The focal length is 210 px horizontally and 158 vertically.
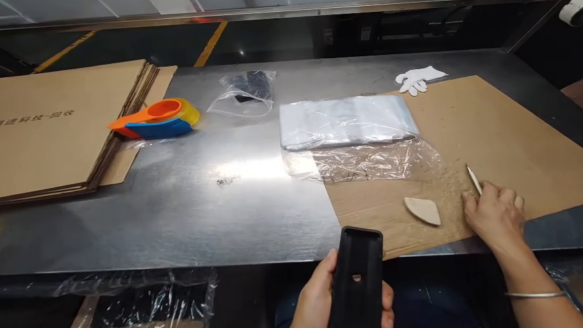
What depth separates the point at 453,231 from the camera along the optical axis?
348mm

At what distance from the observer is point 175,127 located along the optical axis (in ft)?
1.741

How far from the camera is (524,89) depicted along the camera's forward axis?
442 millimetres

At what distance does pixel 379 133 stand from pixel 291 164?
21.0 centimetres

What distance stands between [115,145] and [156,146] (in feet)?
0.286

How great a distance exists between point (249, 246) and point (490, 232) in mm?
373

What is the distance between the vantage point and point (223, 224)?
0.428 metres

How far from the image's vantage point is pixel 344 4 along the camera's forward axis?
415mm

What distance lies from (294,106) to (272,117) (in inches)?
2.63

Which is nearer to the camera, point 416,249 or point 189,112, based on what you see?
point 416,249

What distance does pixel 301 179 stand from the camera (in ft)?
1.425

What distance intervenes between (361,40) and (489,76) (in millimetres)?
512

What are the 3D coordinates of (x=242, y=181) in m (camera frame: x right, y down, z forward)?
(-0.097, 0.043, 0.457)

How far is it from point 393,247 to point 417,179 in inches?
6.38

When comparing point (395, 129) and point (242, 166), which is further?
point (242, 166)

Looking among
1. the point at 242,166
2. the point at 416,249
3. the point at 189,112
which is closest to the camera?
the point at 416,249

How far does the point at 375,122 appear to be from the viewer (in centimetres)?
42.6

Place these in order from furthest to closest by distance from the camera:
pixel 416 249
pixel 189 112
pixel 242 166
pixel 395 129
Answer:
pixel 189 112
pixel 242 166
pixel 395 129
pixel 416 249

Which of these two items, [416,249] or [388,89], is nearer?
[416,249]

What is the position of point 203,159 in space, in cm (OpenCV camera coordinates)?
(-19.4, -1.7, 50.2)

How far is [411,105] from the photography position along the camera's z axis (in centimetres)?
47.1

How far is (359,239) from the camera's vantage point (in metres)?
0.268

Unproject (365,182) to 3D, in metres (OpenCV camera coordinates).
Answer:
(0.145, 0.048, 0.407)
